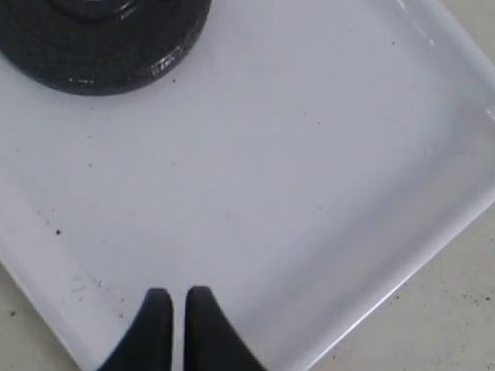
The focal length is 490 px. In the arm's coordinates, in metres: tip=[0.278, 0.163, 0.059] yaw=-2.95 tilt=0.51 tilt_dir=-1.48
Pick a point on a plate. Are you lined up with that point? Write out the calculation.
Plate: at (91, 29)
Spot straight below the gripper: (169, 297)
Error right in the picture ≈ -0.032 m
Error up in the picture ≈ 0.100 m
Picture right, in the arm's axes = (cos(yaw), sin(yaw)) = (cos(-2.95), sin(-2.95)) = (-0.982, -0.190)
Picture up, in the arm's axes = (-sin(yaw), cos(yaw)) = (0.190, -0.982)
Move = error right × picture right + error up × picture up = -0.032 × (-0.982, -0.190) + 0.100 × (0.190, -0.982) = (0.050, -0.092) m
New position = tip + move = (0.278, 0.163) + (0.050, -0.092) = (0.328, 0.071) m
Length of the move = √(0.050² + (-0.092)²) = 0.105 m
Lined up (within 0.02 m)? 0.105 ≥ 0.02, so no
